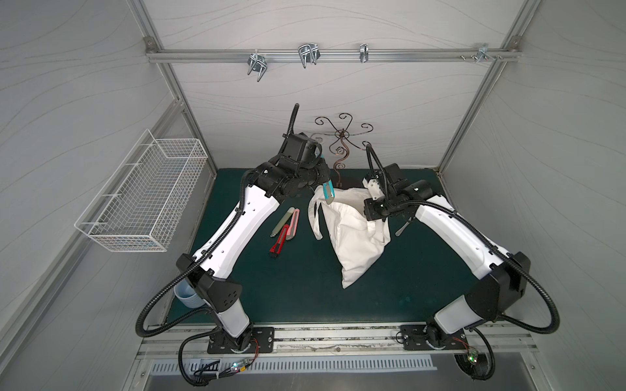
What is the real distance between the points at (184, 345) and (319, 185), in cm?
59.6
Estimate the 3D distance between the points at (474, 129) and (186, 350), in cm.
132.8
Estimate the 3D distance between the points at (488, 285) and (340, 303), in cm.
50.8
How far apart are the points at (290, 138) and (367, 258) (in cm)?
50.7
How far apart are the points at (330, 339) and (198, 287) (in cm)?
49.2
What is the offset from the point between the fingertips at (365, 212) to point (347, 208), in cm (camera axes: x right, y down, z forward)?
-6.6, -1.8, -5.7
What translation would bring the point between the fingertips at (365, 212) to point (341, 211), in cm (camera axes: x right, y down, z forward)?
-8.6, -0.6, -5.5
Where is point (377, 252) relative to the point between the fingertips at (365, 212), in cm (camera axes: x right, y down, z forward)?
4.9, 14.4, 2.2
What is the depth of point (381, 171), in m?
0.63
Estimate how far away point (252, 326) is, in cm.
68.2
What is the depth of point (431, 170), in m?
1.27
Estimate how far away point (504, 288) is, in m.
0.42
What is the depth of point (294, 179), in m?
0.50
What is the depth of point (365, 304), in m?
0.83
